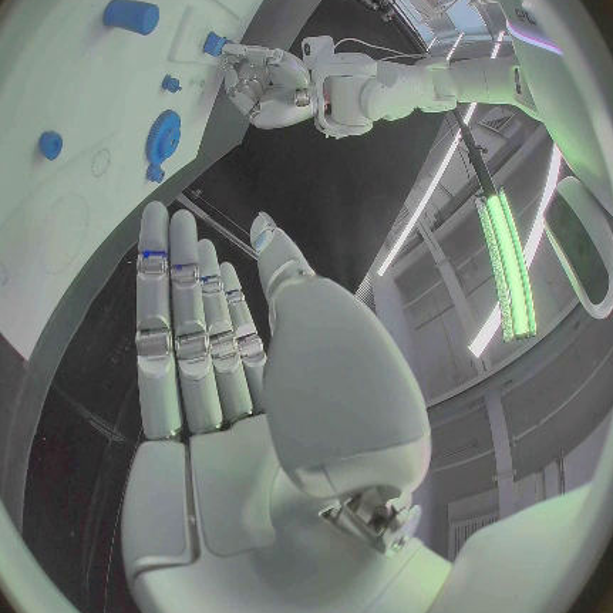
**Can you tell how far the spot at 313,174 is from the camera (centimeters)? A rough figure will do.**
The depth is 96 centimeters.

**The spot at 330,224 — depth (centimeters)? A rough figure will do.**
115 centimeters or so.

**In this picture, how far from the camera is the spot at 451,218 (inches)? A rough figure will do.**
Close to 91 inches.

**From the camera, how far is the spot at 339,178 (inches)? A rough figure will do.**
The spot at 339,178 sits about 40 inches away.

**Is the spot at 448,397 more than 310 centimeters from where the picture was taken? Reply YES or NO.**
NO

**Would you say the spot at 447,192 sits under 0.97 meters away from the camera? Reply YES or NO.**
NO

